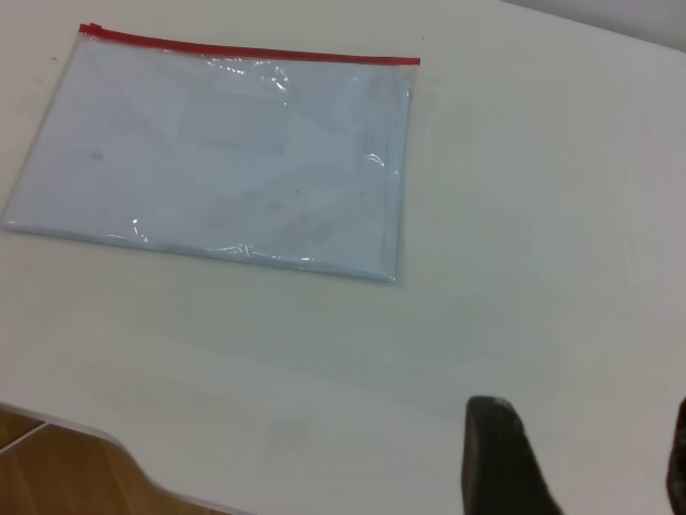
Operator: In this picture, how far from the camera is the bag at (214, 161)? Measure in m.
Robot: around 0.565 m
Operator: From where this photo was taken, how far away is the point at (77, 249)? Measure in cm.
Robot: around 51.1 cm
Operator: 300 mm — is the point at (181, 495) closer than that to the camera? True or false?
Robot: false
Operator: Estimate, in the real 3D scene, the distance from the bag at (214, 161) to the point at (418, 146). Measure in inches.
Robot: around 7.2 in
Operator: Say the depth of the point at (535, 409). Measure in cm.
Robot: around 48.5 cm
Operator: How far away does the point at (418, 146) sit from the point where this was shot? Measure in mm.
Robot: around 597 mm
